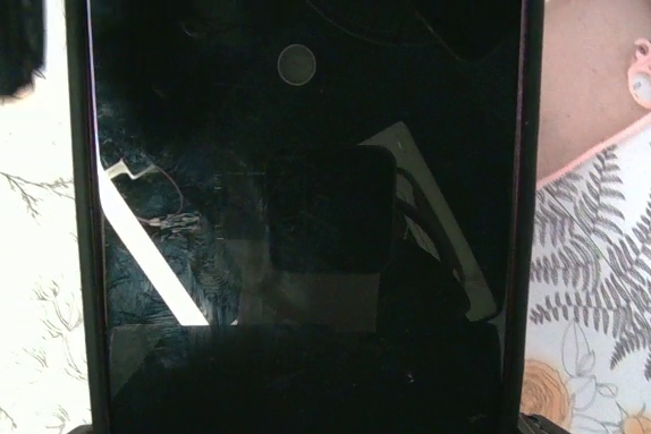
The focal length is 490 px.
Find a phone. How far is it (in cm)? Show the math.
Location: (305, 152)
Endpoints: (83, 271), (526, 271)
Size in pixels = 526 - 83 = 443 px
True size ≈ 9.0 cm
Depth = focal length · true size / size in pixels = 490 · 9.0 / 443 = 10.0 cm
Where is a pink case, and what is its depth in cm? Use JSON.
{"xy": [613, 39], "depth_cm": 23.7}
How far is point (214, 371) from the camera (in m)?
0.099
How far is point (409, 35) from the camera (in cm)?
9.5
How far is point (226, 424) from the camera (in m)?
0.100
